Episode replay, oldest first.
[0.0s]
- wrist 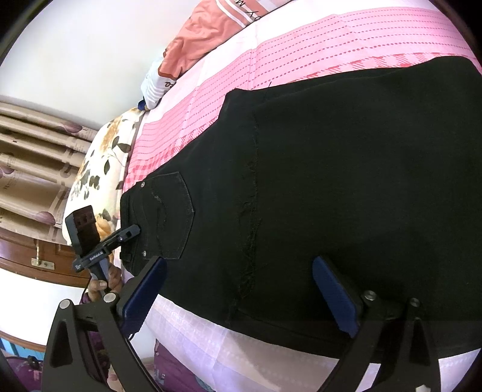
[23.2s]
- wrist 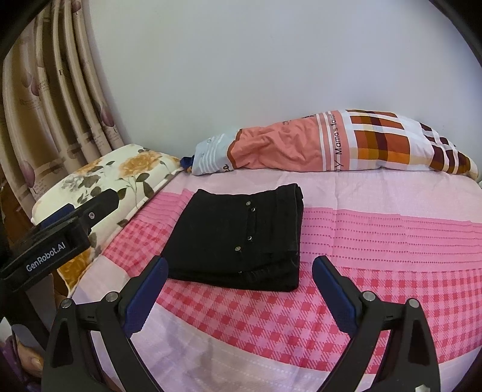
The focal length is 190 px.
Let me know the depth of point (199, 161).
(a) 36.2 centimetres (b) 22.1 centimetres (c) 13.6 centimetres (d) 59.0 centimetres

(d) 59.0 centimetres

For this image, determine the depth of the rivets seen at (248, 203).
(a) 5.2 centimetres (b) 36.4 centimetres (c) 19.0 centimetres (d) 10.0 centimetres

(b) 36.4 centimetres

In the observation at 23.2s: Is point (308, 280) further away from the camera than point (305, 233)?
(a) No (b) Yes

(a) No

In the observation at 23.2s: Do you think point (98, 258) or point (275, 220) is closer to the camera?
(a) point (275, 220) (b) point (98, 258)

(a) point (275, 220)

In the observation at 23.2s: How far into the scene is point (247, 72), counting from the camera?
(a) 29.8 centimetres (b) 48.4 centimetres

(b) 48.4 centimetres

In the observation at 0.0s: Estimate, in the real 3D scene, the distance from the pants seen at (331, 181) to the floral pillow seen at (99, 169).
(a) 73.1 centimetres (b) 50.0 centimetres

(a) 73.1 centimetres

